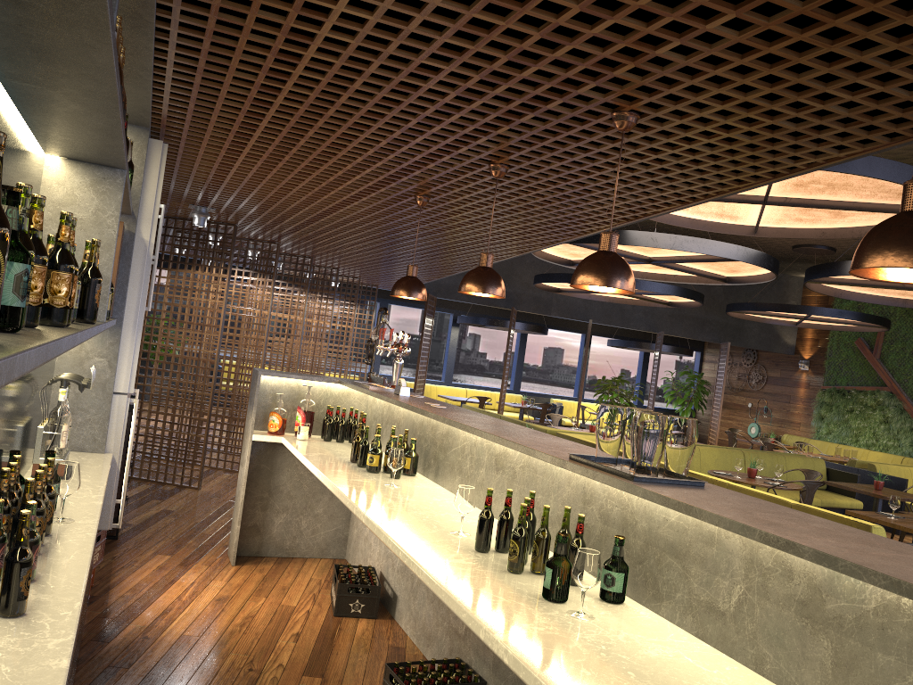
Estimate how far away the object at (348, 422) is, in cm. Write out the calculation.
Edge pixels: (352, 407), (347, 440)
Real span ≈ 25.8 cm
Apparent span = √((352 - 347)² + (440 - 407)²) = 33 px
Focal length ≈ 790 px
Distance = focal length · real span / apparent span = 790 · 25.8 / 33 = 617.6 cm
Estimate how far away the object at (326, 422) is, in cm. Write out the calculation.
Edge pixels: (330, 405), (324, 440)
Real span ≈ 26.9 cm
Apparent span = √((330 - 324)² + (440 - 405)²) = 36 px
Distance = focal length · real span / apparent span = 790 · 26.9 / 36 = 590.3 cm
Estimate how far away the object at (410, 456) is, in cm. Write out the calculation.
Edge pixels: (414, 438), (409, 476)
Real span ≈ 23.1 cm
Apparent span = √((414 - 409)² + (476 - 438)²) = 38 px
Distance = focal length · real span / apparent span = 790 · 23.1 / 38 = 480.2 cm
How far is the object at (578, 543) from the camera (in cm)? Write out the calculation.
Edge pixels: (584, 514), (571, 563)
Real span ≈ 18.3 cm
Apparent span = √((584 - 571)² + (563 - 514)²) = 51 px
Distance = focal length · real span / apparent span = 790 · 18.3 / 51 = 283.5 cm
